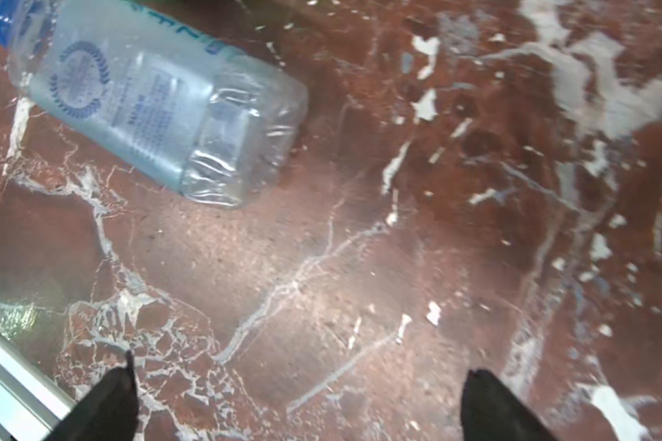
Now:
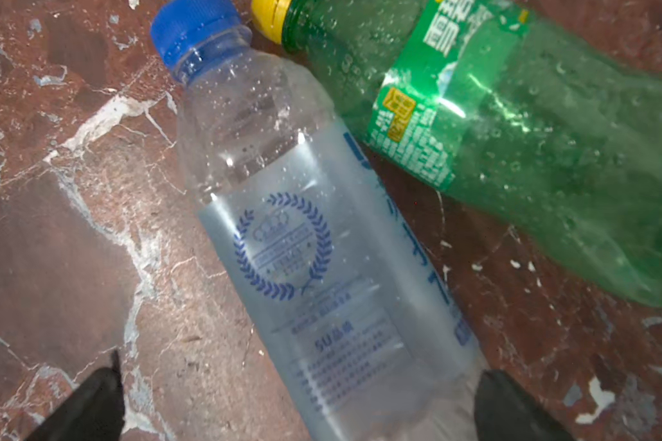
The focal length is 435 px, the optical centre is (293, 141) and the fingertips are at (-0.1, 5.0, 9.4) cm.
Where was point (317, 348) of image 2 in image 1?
[131, 124]
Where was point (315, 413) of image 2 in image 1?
[155, 167]
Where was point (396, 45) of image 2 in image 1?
out of view
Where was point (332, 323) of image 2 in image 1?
[131, 103]
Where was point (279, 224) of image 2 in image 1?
[71, 68]
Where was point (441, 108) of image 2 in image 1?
out of view
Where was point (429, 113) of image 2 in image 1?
out of view
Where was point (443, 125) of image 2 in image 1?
out of view
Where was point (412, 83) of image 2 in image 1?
out of view
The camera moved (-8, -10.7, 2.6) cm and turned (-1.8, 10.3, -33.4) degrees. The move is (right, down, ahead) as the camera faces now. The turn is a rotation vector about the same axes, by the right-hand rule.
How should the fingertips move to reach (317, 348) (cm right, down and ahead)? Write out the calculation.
In image 1: (131, 124)
Lens distortion: small
Without the rotation = (131, 124) rotated by (1.8, -10.3, 33.4) degrees = (83, -9)
Disparity in y = -9 - 348 = -357 px
Pixels from centre = -9 - 141 = -150 px
Depth = (focal length * move down - pixels from centre * move ahead) / disparity = (435 * (-10.7) - (-150) * 2.6) / (-357) = (-4654.5 - (-390)) / (-357) = -4264.5 / (-357) = 11.9 cm
Right of the camera ≈ 0.6 cm
Down from the camera ≈ 5.3 cm
Offset = (right, down, depth) - fingertips = (0.6, 5.3, 11.9) - (-0.1, 5.0, 9.4) = (0.7, 0.3, 2.5) cm
Is that point where the fingertips would close? no
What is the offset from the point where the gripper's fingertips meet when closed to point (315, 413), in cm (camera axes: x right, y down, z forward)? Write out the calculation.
In image 1: (155, 167)
Lens distortion: small
Without the rotation = (155, 167) rotated by (1.8, -10.3, 33.4) degrees = (80, 46)
Disparity in y = 46 - 413 = -367 px
Pixels from centre = 46 - 141 = -95 px
Depth = (focal length * move down - pixels from centre * move ahead) / disparity = (435 * (-10.7) - (-95) * 2.6) / (-367) = (-4654.5 - (-247)) / (-367) = -4407.5 / (-367) = 12.0 cm
Right of the camera ≈ 0.6 cm
Down from the camera ≈ 7.0 cm
Offset = (right, down, depth) - fingertips = (0.6, 7.0, 12.0) - (-0.1, 5.0, 9.4) = (0.7, 2.0, 2.6) cm
Is that point where the fingertips would close? no
